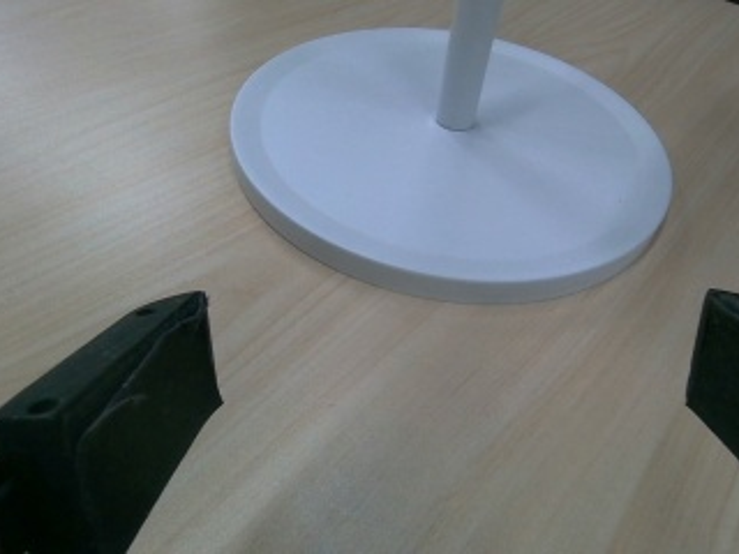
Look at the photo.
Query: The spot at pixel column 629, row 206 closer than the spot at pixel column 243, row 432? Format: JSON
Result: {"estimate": false}
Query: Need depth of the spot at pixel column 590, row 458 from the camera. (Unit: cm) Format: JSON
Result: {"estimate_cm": 15.1}
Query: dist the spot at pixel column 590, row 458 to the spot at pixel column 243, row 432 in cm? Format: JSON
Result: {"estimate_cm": 10.6}
